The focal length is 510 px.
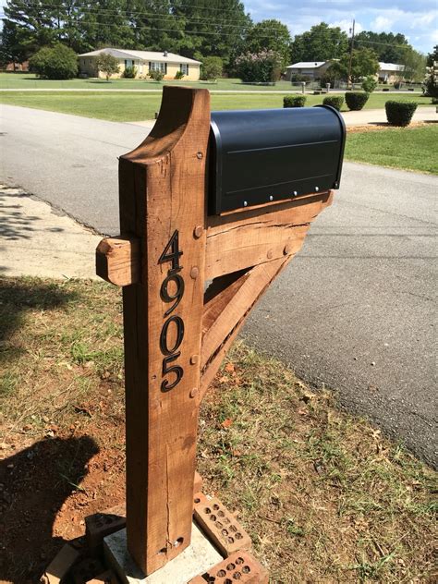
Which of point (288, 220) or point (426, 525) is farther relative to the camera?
point (426, 525)

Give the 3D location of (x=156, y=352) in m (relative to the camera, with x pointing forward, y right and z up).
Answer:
(1.43, -0.17, -0.17)

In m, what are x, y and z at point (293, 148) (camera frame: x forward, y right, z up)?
(1.46, 0.21, 0.41)

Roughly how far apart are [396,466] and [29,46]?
7979cm

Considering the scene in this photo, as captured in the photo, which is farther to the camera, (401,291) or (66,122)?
(66,122)

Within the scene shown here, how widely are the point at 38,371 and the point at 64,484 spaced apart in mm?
956

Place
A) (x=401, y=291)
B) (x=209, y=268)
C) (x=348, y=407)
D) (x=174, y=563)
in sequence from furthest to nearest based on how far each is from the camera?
(x=401, y=291), (x=348, y=407), (x=174, y=563), (x=209, y=268)

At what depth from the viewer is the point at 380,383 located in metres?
3.33

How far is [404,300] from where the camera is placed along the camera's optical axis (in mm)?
4660

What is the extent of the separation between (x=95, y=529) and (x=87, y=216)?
219 inches

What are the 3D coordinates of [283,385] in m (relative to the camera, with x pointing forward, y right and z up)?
(3.20, 0.40, -0.58)

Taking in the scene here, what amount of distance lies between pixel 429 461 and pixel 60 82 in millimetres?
51761

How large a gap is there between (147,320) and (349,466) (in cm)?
164

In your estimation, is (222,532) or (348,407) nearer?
(222,532)

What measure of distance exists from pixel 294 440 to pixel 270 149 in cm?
179

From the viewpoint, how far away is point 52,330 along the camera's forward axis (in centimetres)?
368

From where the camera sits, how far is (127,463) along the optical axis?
168 cm

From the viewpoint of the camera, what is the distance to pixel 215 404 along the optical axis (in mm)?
3010

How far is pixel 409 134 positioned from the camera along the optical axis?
57.3ft

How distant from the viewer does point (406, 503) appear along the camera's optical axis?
2.34 meters

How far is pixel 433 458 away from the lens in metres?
2.66

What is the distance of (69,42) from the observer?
7525 cm

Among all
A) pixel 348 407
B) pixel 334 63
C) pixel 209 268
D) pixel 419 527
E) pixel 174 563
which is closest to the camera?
pixel 209 268
